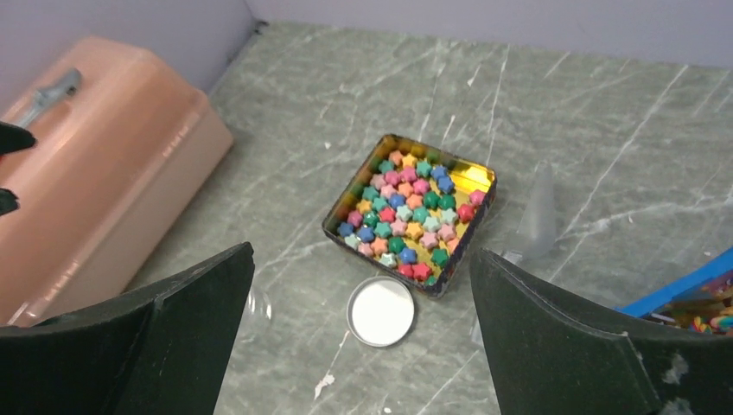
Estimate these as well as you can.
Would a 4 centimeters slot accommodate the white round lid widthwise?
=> No.
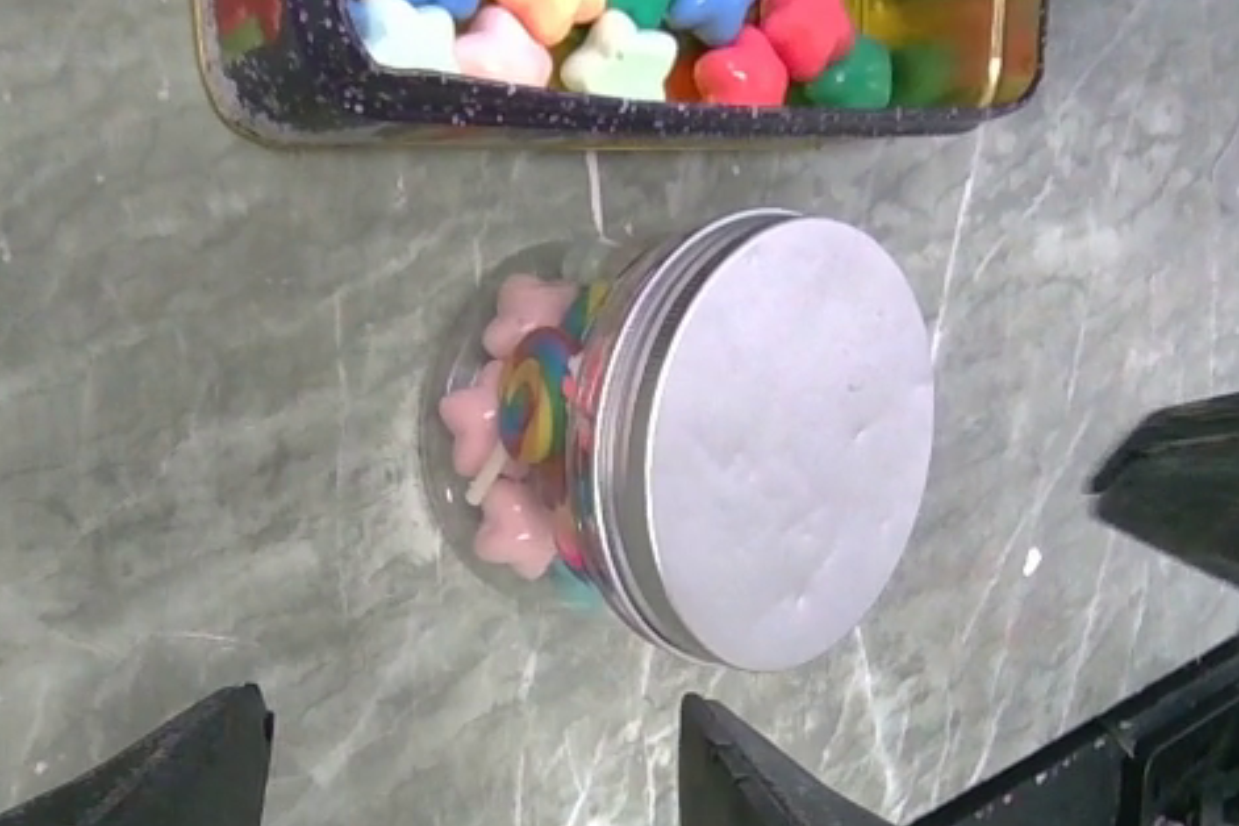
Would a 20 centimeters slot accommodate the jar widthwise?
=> Yes.
